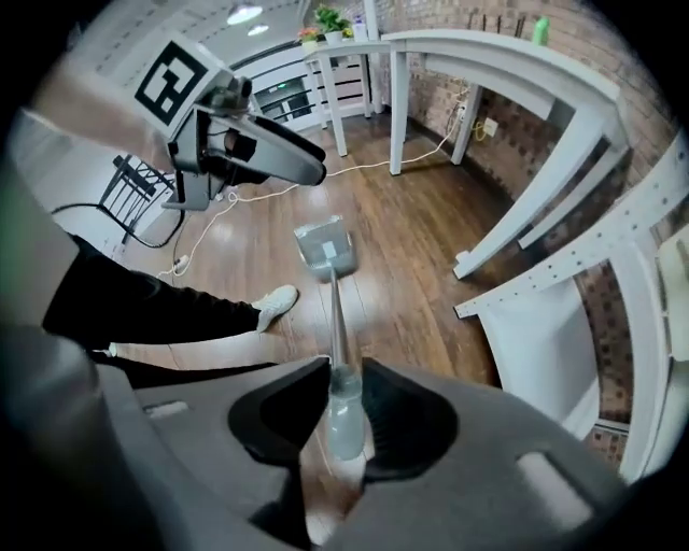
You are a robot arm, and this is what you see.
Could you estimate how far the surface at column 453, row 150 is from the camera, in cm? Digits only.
89
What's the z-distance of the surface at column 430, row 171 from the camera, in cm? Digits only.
90
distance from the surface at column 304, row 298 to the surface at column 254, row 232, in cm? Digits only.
56
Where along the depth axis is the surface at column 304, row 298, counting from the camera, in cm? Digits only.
72
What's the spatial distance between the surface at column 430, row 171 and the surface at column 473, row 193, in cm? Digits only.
31
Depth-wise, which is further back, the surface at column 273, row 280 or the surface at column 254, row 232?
surface at column 254, row 232
